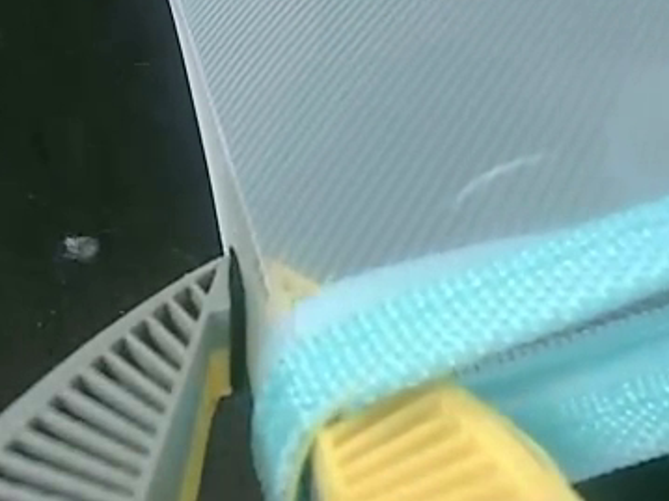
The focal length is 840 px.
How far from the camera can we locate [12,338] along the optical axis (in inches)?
12.56

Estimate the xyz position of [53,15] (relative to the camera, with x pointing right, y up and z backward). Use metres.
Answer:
(-0.106, 0.089, -0.314)

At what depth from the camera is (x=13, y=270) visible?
318 mm

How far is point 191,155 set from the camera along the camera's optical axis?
30.7 cm

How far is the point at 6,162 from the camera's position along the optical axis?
12.54 inches

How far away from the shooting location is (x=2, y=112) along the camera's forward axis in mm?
319

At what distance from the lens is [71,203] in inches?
12.34

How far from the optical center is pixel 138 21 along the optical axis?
0.309m

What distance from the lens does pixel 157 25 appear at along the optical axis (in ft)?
1.012

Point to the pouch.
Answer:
(500,103)

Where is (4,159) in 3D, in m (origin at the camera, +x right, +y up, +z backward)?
(-0.124, 0.035, -0.319)
